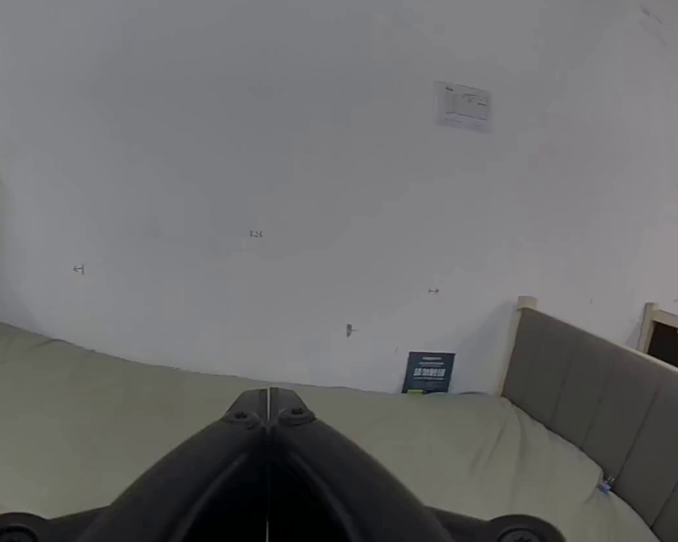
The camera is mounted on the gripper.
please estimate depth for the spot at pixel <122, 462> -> 59.0 centimeters or so.
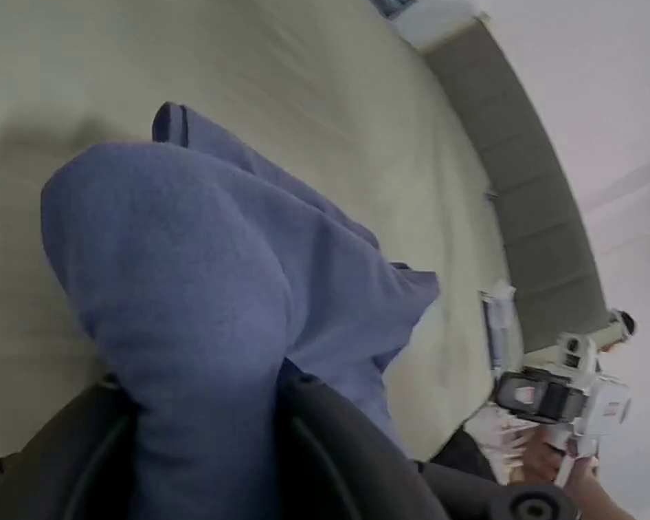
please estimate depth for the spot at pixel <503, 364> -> 90.2 centimeters or so.
